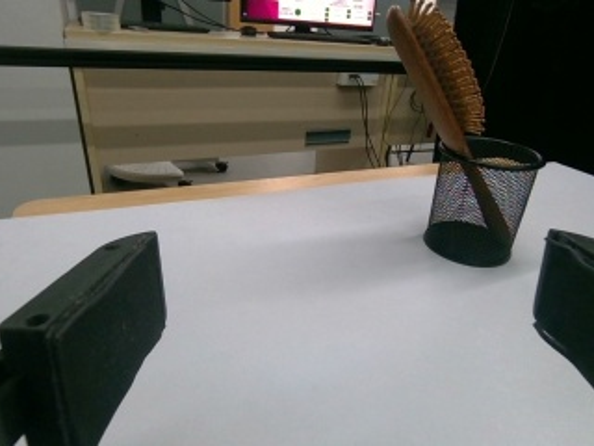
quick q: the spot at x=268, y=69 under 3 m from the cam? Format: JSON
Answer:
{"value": true}
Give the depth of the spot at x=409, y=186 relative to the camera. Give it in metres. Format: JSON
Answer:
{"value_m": 0.538}
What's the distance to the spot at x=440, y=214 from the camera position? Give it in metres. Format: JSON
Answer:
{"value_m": 0.369}
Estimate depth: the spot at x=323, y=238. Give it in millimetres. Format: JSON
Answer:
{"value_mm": 393}
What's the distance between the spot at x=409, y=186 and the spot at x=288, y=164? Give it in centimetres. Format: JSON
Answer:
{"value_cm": 198.2}
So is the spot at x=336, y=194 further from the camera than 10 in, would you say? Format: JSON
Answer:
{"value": true}
